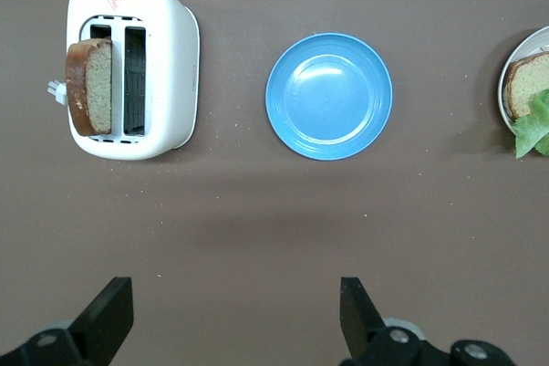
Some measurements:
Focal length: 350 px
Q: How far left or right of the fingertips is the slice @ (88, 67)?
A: left by 6.5 inches
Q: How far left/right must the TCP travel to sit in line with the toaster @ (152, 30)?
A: left by 4.6 inches
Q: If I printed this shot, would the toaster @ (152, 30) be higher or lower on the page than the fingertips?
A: higher
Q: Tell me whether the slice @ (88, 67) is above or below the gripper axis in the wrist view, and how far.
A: up by 5.1 inches
